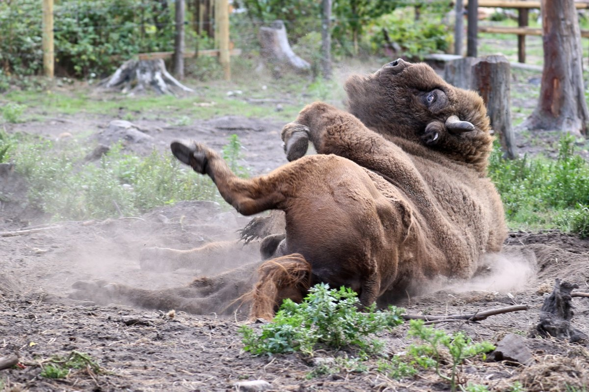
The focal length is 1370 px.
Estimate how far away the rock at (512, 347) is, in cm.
604.3
